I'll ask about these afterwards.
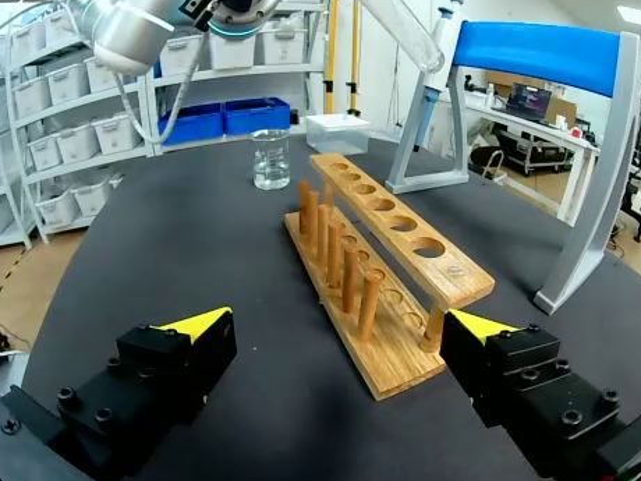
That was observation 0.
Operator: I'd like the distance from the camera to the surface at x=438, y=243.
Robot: The surface at x=438, y=243 sits about 17.4 cm away.
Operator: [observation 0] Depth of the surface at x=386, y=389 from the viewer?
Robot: The depth is 16.4 cm.
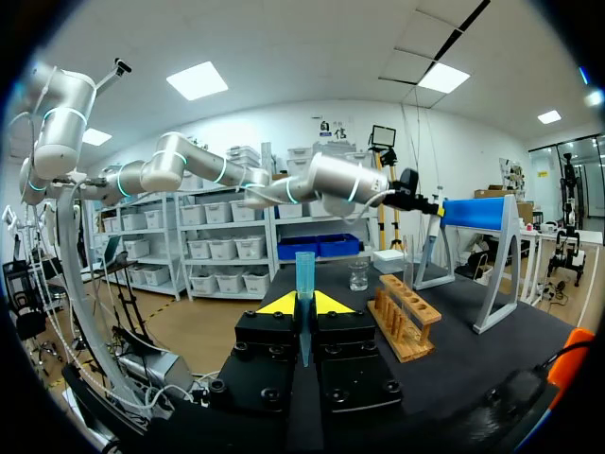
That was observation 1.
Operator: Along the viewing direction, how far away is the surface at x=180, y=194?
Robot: That's 209.2 cm.
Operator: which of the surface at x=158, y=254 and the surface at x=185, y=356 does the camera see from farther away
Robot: Farther: the surface at x=158, y=254
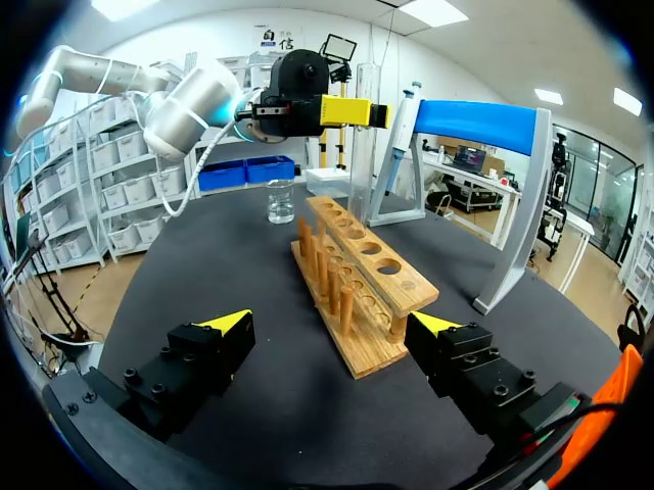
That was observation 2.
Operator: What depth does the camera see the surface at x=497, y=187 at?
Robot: 130.2 cm or so.
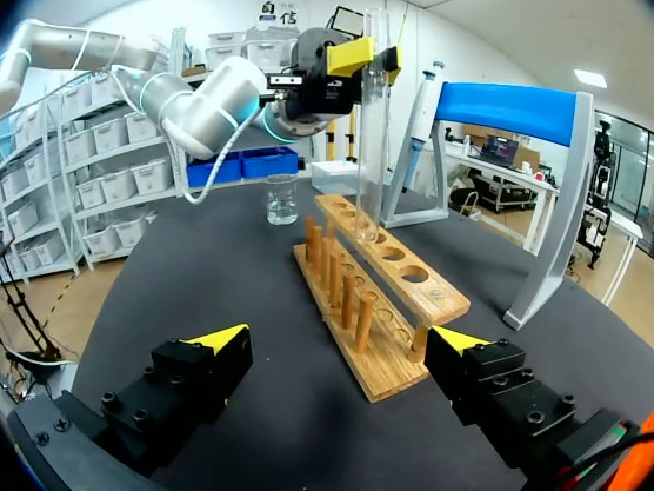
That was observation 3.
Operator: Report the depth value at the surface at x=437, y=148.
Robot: Depth: 41.0 cm.
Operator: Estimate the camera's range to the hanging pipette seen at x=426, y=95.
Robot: Roughly 30.5 cm from the viewpoint.
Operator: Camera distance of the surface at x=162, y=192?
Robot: Roughly 154.8 cm from the viewpoint.
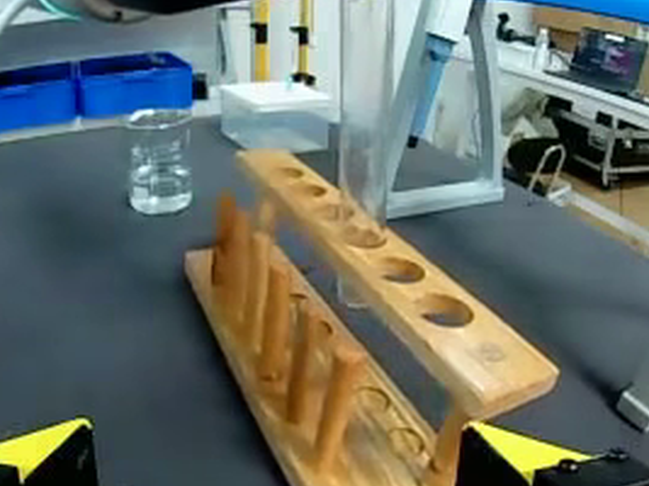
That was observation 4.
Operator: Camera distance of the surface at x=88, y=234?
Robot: Depth: 39.7 cm.
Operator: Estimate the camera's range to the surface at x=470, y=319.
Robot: Maybe 17.4 cm.
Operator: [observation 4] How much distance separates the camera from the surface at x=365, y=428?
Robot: I'd say 21.7 cm.
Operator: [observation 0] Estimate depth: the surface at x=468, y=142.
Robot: Looks like 277.6 cm.
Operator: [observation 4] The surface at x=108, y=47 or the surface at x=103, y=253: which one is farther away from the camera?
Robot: The surface at x=108, y=47 is deeper.
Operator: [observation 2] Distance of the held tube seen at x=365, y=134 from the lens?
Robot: It's roughly 16.7 cm from the lens.
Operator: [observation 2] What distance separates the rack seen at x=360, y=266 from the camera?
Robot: 18.1 cm.
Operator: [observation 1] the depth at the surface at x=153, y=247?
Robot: 258.7 cm from the camera.
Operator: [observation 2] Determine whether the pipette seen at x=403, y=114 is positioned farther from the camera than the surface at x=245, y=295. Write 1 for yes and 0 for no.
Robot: 1
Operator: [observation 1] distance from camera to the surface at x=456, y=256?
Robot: Maybe 239.6 cm.
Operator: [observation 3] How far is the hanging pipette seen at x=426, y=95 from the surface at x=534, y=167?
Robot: I'd say 361.7 cm.
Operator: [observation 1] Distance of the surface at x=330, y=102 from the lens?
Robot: 252.0 cm, roughly.
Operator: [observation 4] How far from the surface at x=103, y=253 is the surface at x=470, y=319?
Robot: The distance is about 29.7 cm.
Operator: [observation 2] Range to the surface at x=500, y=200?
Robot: Somewhere near 303.6 cm.
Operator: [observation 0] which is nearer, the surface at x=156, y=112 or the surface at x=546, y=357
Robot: Going with the surface at x=546, y=357.
